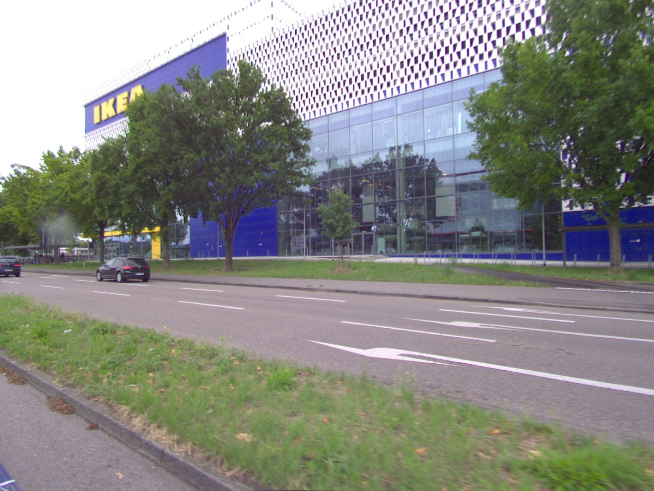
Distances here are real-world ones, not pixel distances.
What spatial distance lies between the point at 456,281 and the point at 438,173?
1519 inches

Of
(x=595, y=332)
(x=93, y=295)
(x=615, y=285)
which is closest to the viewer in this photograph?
(x=595, y=332)

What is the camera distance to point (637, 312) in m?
11.1

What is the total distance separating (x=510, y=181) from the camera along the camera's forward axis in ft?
70.2

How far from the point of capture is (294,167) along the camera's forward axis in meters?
28.7

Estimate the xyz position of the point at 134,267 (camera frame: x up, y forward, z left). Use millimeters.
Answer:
(-1133, 21153, 10308)

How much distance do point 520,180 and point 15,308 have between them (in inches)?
932

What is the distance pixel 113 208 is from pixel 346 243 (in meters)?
19.6

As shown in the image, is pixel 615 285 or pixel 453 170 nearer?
pixel 615 285

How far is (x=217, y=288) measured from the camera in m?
19.3

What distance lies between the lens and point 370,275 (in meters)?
21.6

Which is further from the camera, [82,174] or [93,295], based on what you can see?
[82,174]

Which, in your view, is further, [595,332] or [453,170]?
[453,170]

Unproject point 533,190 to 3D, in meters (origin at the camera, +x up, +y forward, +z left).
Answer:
(3.30, 26.25, -12.72)

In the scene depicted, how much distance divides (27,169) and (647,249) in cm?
6109

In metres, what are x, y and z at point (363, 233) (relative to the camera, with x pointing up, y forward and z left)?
(1.15, 42.21, -3.73)

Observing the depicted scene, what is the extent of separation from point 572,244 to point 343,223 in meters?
19.2

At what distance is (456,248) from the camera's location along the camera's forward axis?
121 ft

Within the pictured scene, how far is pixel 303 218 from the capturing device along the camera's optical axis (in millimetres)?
67115

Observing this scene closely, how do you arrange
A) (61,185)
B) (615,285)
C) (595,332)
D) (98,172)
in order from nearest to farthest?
(595,332), (615,285), (98,172), (61,185)

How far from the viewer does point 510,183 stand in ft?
71.8

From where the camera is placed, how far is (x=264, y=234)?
163 ft

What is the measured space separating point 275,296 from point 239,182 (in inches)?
487
